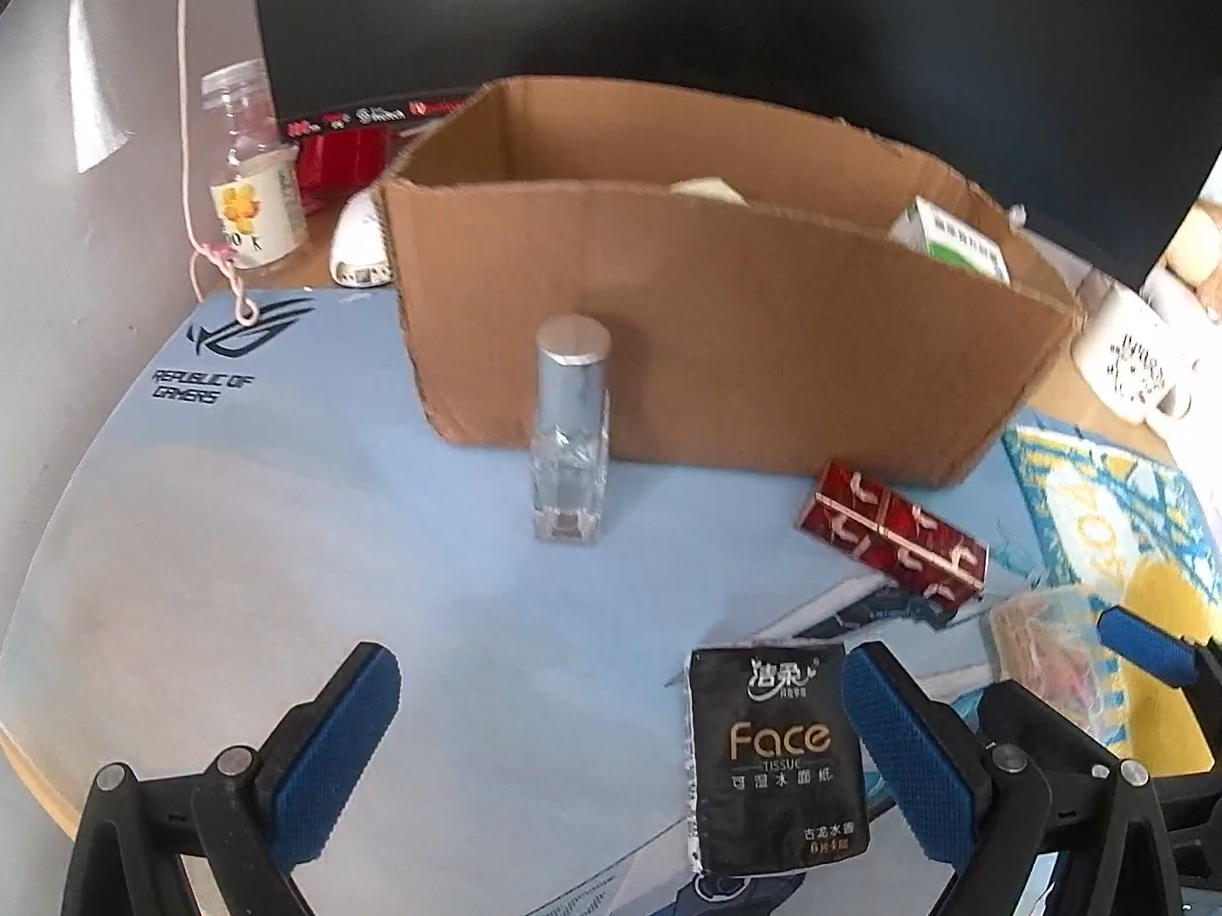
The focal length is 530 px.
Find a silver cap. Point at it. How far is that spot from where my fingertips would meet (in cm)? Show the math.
Where the fingertips would meet: pixel (621, 633), depth: about 13.1 cm
Silver cap: pixel (573, 379), depth: about 12.4 cm
Forward = object depth - fingertip depth = 12.4 - 13.1 = -0.7 cm
Right of the fingertips: about -1.2 cm
Down from the fingertips: about -6.3 cm
Distance = sqrt(forward^2 + right^2 + down^2) = sqrt((-0.7)^2 + (-1.2)^2 + (-6.3)^2) = 6.5 cm
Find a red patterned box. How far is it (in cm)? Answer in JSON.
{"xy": [893, 529], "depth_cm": 16.4}
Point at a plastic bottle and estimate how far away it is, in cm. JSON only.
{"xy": [251, 187], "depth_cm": 20.6}
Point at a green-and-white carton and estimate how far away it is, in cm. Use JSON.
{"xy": [955, 237], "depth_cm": 15.8}
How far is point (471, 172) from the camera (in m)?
0.183
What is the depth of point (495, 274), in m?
0.127
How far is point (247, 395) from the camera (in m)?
0.203
